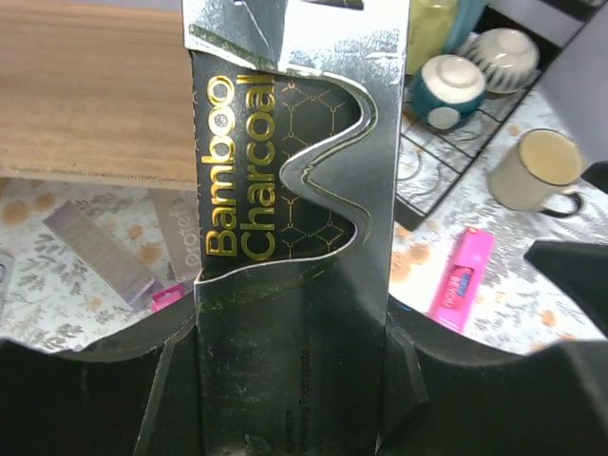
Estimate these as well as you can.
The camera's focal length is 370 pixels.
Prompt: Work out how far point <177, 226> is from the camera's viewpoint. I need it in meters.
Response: Approx. 0.479 meters

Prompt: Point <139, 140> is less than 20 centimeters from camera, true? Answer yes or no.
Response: No

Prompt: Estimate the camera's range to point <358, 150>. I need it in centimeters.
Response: Approx. 8.4 centimeters

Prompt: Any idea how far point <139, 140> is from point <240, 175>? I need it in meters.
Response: Approx. 0.272 meters

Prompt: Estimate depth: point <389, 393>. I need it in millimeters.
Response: Approx. 84 millimeters

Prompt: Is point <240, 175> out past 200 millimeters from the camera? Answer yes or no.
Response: No

